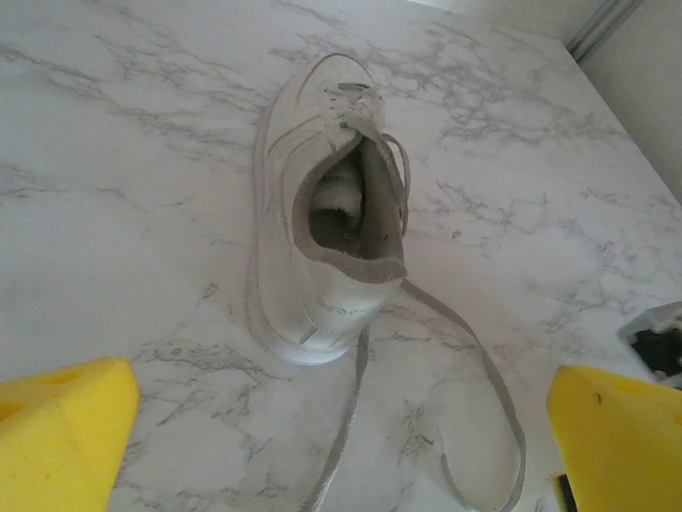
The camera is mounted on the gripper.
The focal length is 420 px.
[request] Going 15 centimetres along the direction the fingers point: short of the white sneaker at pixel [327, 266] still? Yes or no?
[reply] no
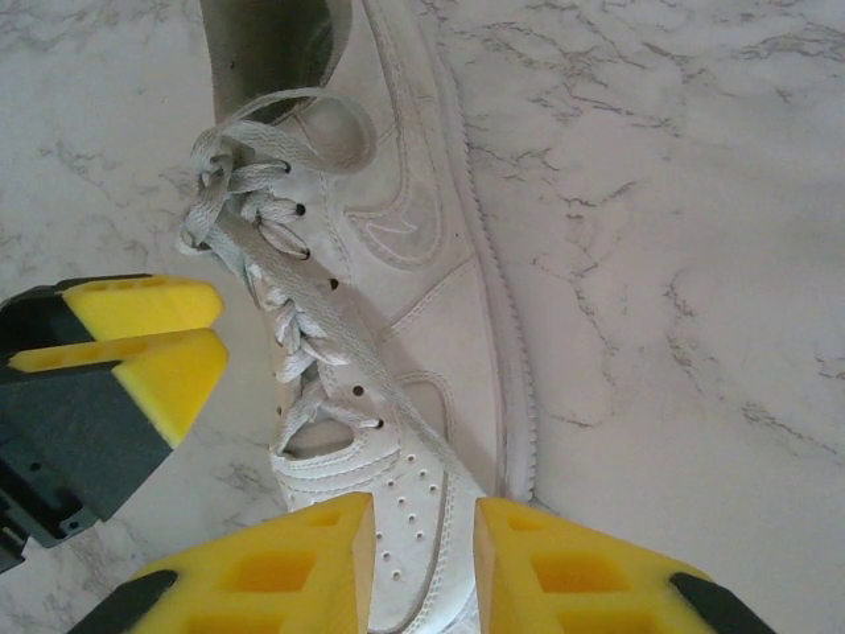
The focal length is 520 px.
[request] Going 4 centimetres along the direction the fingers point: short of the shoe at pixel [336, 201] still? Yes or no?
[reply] yes
